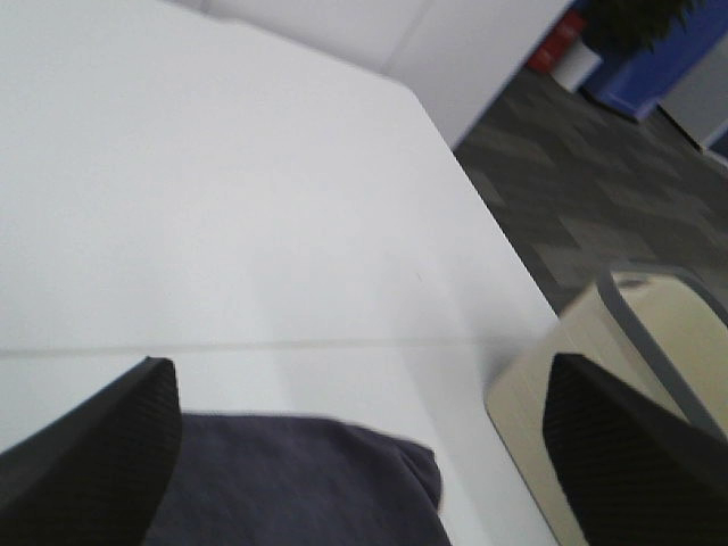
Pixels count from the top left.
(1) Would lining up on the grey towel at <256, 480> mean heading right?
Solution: no
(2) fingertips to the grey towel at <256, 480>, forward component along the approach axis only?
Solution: 0.251 metres from the fingertips.
